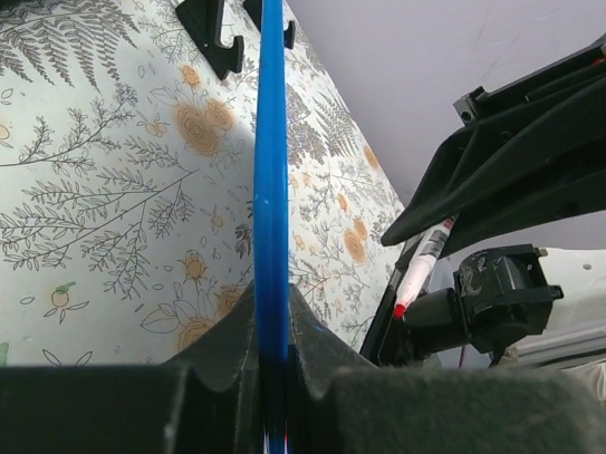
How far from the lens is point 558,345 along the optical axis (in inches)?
28.41

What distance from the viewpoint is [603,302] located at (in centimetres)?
39.6

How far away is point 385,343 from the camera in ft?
1.42

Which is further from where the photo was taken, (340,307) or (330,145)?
(330,145)

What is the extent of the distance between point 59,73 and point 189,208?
110mm

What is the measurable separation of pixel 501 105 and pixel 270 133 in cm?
19.9

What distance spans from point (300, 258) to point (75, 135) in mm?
205

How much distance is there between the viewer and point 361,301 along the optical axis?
43.9 centimetres

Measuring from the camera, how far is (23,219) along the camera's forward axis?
19.7 centimetres

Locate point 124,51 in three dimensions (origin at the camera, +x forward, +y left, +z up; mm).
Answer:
(304, 126, 124)

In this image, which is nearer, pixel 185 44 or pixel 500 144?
pixel 500 144

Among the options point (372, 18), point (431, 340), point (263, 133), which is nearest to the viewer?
point (263, 133)

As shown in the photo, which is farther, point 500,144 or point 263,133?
point 500,144

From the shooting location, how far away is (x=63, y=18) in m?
0.27

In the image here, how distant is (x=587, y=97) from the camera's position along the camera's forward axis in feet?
0.59

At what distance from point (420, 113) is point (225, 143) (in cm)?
41.5

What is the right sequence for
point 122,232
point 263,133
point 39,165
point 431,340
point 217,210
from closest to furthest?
point 263,133
point 39,165
point 122,232
point 217,210
point 431,340

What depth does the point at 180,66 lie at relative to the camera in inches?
13.85

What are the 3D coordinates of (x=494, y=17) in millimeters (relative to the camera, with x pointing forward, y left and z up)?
(604, -257, 281)

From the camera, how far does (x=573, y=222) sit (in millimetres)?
686

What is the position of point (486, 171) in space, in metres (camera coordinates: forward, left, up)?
(0.205, -0.083, 0.025)

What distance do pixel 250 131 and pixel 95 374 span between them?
15.10 inches

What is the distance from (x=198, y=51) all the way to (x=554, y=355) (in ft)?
2.34
